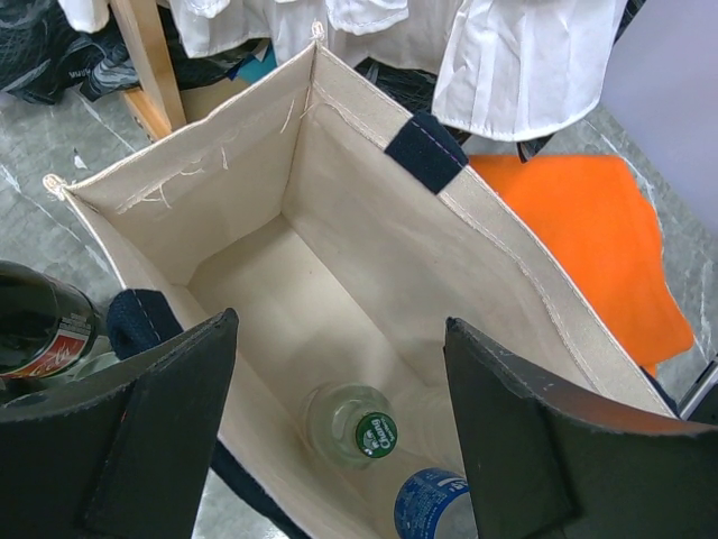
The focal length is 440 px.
Carrying the orange cloth seen at 581,202 to the Chang-capped bottle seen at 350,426 means a horizontal move to the left in the frame.
The move from the bag seen at 303,208 to the Chang-capped bottle seen at 350,426 in camera left/right, up/down and forward/back is 4.4cm to the right, 15.5cm down and 11.9cm back.
Vertical direction of the orange cloth seen at 581,202 from the Chang-capped bottle in the frame: up
For the orange cloth seen at 581,202 to get to the green cap seen at 377,435, it must be dragged across the image to the left.
toward the green cap seen at 377,435, the camera-relative depth direction for the orange cloth seen at 581,202: closer
The answer for where the green cap seen at 377,435 is vertically in the image relative to the orange cloth seen at 581,202 is down.
